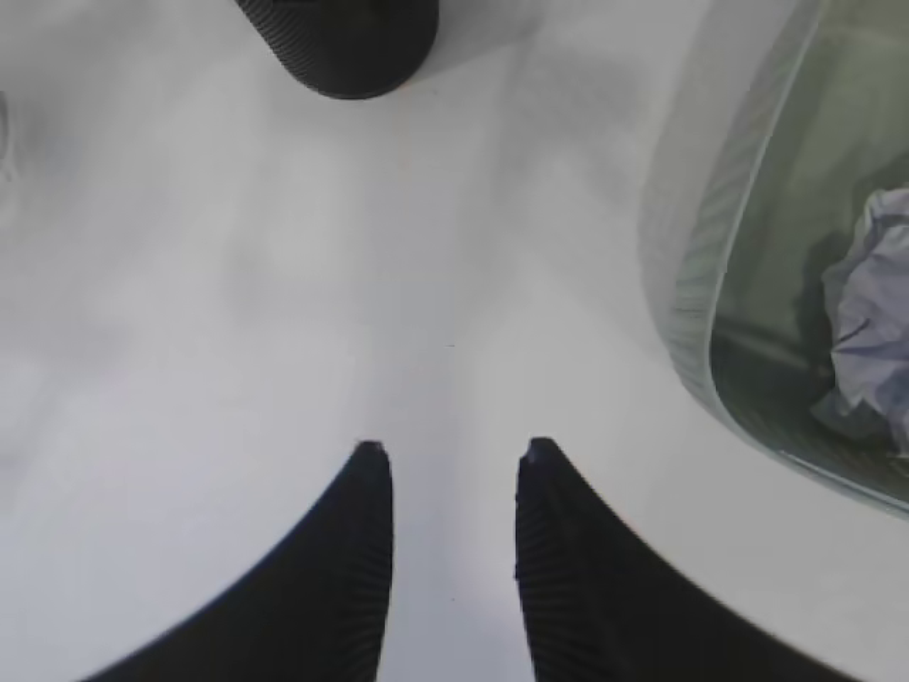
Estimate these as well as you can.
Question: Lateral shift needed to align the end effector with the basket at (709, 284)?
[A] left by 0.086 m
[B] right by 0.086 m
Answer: [B]

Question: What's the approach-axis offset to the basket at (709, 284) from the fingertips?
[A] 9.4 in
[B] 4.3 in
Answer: [B]

